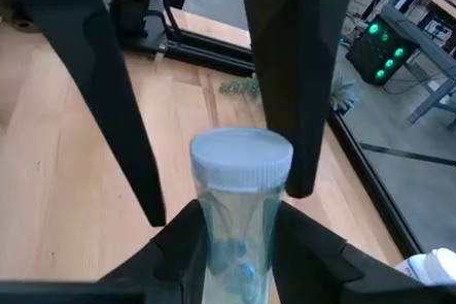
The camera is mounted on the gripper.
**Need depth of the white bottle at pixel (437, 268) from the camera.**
I'd estimate 32.5 centimeters.

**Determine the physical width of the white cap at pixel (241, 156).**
Around 2.5 centimeters, I'd say.

